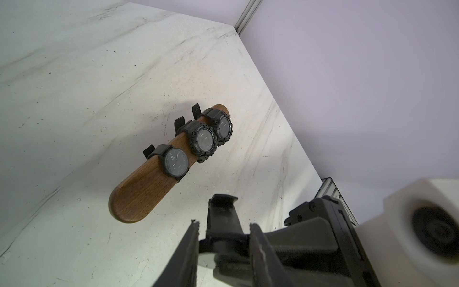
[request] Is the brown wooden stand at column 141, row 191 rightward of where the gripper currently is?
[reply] no
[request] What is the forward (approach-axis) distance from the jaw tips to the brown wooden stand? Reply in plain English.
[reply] The brown wooden stand: 92 millimetres.
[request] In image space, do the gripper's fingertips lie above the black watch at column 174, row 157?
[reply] No.
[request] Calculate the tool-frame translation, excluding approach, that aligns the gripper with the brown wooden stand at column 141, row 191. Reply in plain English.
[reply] It's 106 millimetres left and 57 millimetres down.
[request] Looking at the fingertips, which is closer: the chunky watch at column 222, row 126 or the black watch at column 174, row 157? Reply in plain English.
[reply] Closer one's the black watch.
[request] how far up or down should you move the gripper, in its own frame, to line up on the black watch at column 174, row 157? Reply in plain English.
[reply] The up/down move of the end effector in its own frame that lines it up with the black watch at column 174, row 157 is 39 millimetres down.
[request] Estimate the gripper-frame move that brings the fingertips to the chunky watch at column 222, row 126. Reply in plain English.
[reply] The gripper should go 6 millimetres left, 25 millimetres down and 221 millimetres forward.
